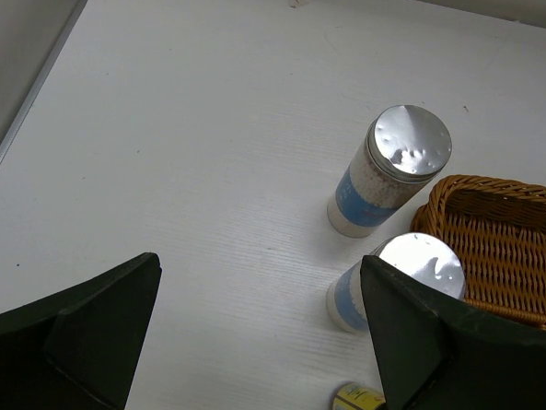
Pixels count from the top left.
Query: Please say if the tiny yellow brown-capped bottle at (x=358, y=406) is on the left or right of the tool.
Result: right
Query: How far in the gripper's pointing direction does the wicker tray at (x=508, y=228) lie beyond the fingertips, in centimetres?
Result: 16.1 cm
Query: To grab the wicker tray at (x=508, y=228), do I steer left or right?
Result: right
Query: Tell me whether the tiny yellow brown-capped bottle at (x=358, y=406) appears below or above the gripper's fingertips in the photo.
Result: below
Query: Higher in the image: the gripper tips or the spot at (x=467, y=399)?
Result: the gripper tips
